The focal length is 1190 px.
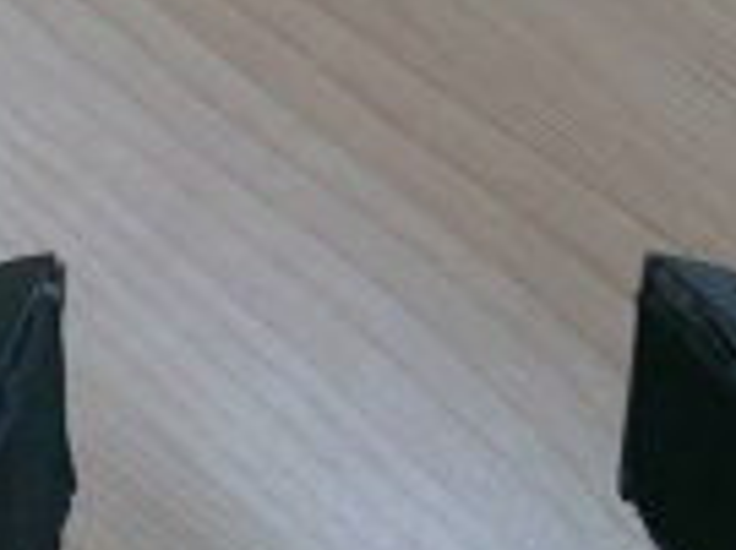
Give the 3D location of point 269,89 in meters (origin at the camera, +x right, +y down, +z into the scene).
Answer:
(-0.019, -0.034, 0.219)

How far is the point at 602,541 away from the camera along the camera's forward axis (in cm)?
18.9

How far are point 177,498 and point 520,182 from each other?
0.083m

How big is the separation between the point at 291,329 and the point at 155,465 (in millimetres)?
32

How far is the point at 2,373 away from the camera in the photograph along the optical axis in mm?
79

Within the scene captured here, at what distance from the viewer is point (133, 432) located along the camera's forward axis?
189 mm

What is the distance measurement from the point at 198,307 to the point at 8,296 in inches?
4.24

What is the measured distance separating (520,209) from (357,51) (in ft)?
0.143

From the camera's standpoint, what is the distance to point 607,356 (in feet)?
0.666

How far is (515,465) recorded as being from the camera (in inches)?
7.61

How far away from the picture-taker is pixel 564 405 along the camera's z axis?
19.8cm

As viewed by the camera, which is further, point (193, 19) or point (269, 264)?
point (193, 19)

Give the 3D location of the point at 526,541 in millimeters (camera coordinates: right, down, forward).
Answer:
(24, 42, 188)

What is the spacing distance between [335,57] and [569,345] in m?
0.069

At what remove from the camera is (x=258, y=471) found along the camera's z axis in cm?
18.8

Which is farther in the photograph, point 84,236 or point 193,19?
point 193,19

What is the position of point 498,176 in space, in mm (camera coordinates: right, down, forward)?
(23, -18, 216)

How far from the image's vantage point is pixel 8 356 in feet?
0.268

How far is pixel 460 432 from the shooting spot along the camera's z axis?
195 mm
